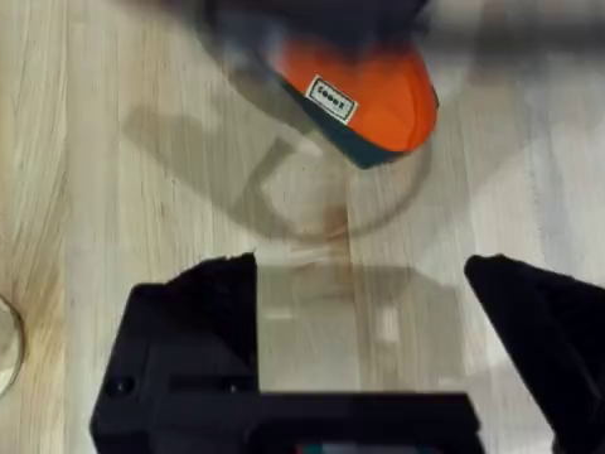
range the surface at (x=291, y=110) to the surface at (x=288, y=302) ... 0.153 meters.
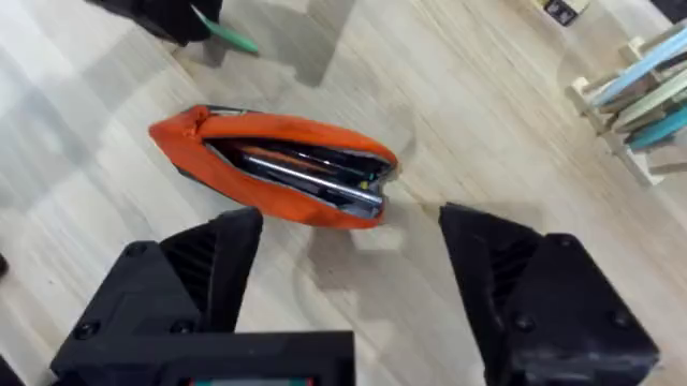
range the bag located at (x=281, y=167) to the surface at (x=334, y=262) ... 0.115 meters.
